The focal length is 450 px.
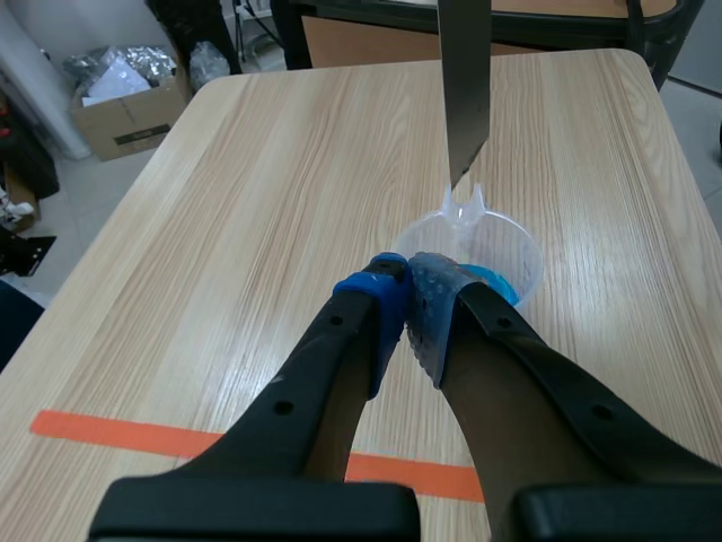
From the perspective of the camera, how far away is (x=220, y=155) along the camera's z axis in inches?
21.69

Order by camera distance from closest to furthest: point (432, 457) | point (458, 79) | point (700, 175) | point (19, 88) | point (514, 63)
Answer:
1. point (458, 79)
2. point (432, 457)
3. point (514, 63)
4. point (700, 175)
5. point (19, 88)

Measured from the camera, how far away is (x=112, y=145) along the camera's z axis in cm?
203.1

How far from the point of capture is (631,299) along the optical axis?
1.113 ft

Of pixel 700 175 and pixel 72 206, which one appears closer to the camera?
pixel 700 175

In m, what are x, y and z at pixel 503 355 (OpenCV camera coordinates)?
(0.026, 0.014, 0.083)

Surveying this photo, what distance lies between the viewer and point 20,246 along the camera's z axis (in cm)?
168.8

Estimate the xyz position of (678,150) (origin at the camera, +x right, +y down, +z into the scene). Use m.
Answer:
(0.308, -0.126, 0.431)

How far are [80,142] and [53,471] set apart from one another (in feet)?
7.308

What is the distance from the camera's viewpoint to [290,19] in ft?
3.247

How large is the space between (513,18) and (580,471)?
722 mm

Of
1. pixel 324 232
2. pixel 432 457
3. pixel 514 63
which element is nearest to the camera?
pixel 432 457

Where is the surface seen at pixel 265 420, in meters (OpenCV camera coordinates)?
(-0.015, 0.021, 0.066)

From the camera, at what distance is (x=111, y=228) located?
49.4 centimetres

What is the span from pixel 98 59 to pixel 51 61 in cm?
21.6

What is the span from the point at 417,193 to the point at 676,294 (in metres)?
0.238

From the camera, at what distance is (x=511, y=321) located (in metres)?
0.091

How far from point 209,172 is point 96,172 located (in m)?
1.865

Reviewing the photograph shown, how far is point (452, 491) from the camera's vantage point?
275 millimetres

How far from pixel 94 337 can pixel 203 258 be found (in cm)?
12.0

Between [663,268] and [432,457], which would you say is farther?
[663,268]

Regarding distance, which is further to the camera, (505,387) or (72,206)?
(72,206)

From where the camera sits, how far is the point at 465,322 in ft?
0.322
